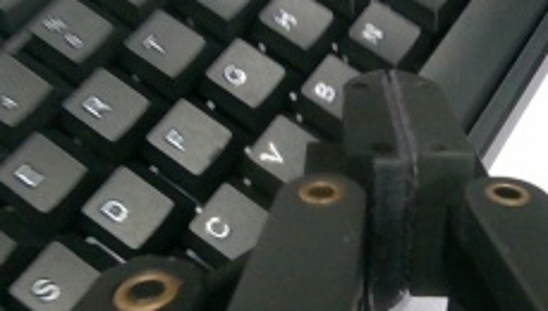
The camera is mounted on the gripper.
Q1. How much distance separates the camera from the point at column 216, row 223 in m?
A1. Depth: 0.107m.

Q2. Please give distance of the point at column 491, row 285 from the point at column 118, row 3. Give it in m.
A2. About 0.104m apart.

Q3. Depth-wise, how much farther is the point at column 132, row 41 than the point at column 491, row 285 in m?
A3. The gap is 0.056m.

